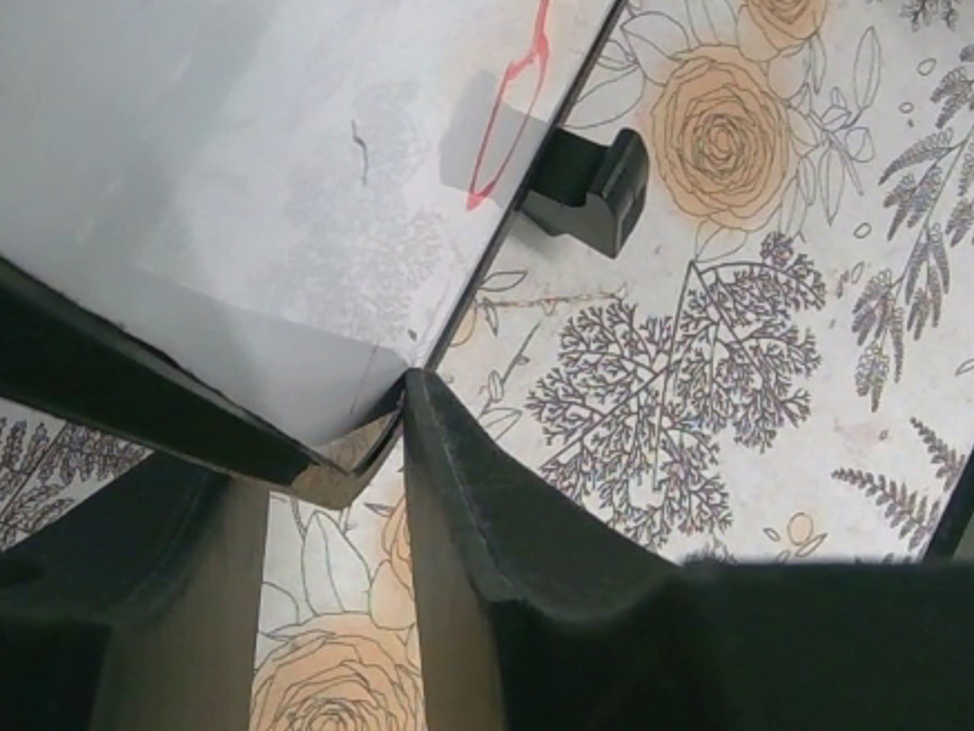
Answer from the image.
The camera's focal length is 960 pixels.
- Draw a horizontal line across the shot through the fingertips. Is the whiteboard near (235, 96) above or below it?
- above
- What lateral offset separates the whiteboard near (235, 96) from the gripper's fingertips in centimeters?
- 0.6 cm to the left
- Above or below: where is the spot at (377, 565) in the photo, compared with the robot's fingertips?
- below
